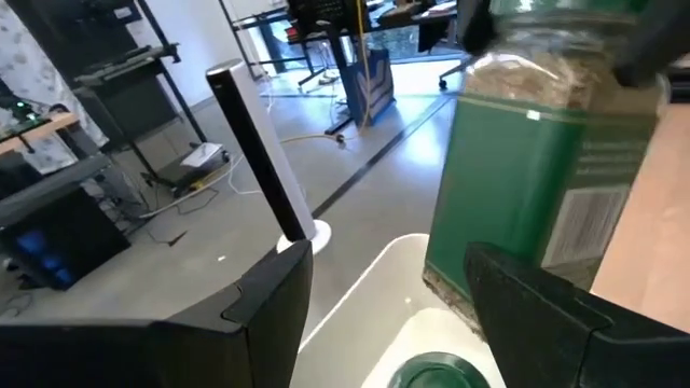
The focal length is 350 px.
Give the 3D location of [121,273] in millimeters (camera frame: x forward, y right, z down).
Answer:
(2096, -1376, 459)

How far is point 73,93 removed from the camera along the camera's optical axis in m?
2.475

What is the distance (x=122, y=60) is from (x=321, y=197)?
1.710 m

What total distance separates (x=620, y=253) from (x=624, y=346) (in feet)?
1.037

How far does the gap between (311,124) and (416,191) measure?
1610 mm

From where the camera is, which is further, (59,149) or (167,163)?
(167,163)

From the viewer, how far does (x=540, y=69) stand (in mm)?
87

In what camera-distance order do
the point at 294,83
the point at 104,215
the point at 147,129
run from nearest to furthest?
the point at 104,215 → the point at 147,129 → the point at 294,83

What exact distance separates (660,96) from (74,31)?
288.9cm

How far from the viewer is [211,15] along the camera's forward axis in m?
3.987

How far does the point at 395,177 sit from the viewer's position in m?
2.123

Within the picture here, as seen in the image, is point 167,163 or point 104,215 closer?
point 104,215

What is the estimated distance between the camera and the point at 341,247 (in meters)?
1.741

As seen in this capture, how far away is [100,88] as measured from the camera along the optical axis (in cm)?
241.2

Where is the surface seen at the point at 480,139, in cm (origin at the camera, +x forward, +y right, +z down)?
(10.4, 3.9, -1.7)

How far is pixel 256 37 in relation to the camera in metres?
4.270

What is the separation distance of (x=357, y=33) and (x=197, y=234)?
158.9cm

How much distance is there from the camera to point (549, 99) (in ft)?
0.280

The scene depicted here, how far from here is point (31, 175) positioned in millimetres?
2180

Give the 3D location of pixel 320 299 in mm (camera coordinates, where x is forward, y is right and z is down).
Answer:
(1497, -118, 436)

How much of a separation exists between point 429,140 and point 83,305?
2308 mm

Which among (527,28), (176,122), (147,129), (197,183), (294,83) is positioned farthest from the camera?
(294,83)

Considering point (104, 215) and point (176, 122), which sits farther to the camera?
point (176, 122)
